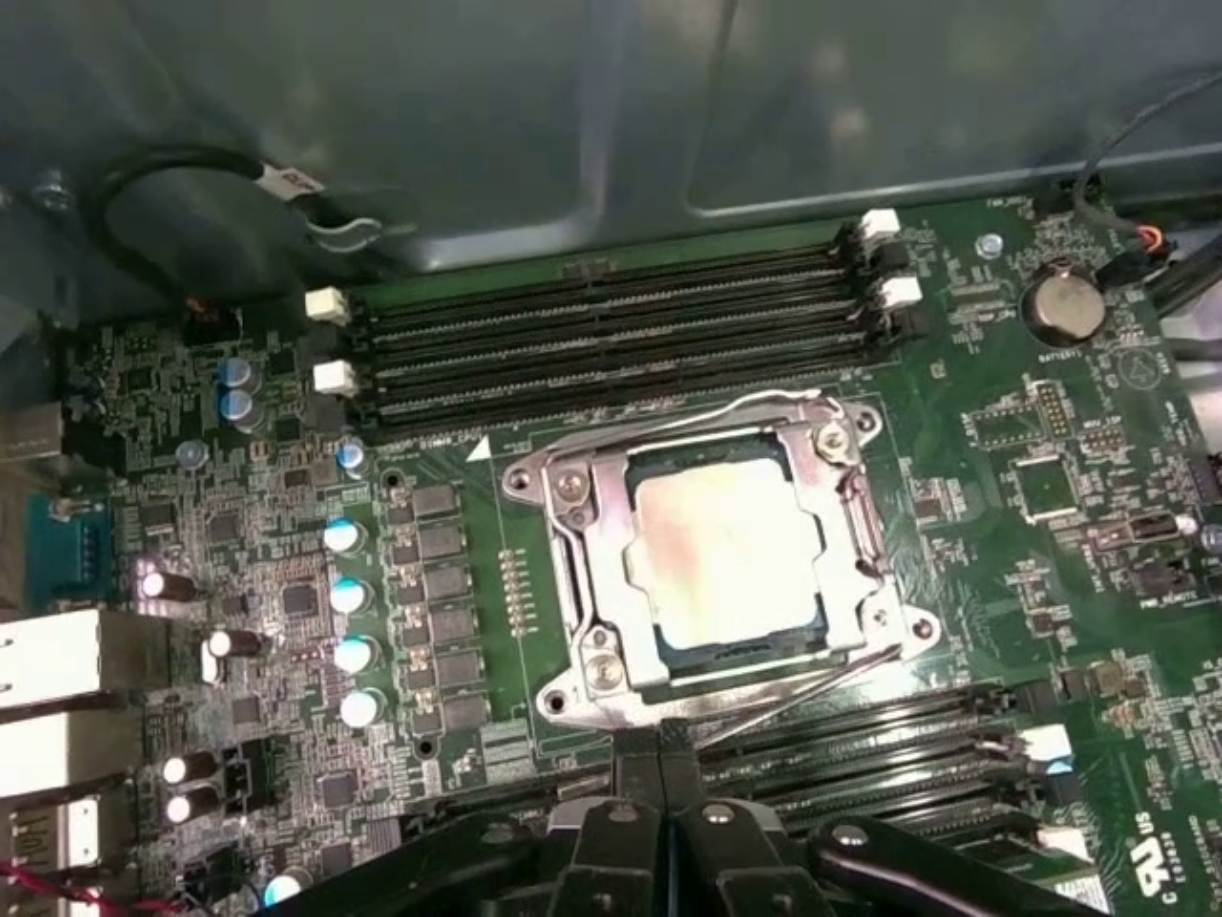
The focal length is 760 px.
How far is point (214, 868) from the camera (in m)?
0.161
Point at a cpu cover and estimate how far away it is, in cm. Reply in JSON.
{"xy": [573, 547], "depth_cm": 18.9}
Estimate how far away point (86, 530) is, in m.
0.183
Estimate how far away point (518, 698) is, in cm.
18.3
